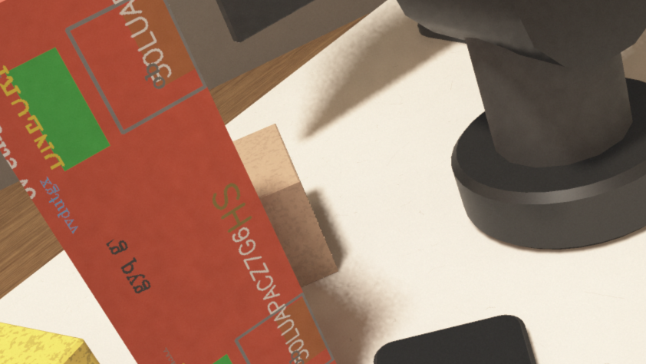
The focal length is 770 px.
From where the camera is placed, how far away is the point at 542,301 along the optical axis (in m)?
0.355

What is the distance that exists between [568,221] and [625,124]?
59 mm

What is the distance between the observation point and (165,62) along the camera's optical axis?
26.1 cm

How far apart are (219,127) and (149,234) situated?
46 mm

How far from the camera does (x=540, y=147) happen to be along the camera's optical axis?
376 millimetres

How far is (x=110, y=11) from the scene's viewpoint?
0.247 m

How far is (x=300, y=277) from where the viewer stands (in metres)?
0.425

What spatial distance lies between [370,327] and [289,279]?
85 mm

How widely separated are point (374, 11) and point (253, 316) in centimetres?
51.8

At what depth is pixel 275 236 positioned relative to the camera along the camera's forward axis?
0.303 meters

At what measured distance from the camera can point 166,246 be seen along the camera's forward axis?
0.281 meters

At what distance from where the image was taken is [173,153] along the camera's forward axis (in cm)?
27.2

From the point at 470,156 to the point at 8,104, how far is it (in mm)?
248

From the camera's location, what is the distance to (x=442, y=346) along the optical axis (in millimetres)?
342

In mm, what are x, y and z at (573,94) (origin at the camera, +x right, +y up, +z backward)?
(116, 40, -358)

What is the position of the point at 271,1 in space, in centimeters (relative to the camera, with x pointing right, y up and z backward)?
(-3.4, 11.8, -50.8)

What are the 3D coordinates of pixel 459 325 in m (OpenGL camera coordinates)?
(0.061, -0.065, -0.350)

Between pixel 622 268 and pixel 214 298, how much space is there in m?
0.189
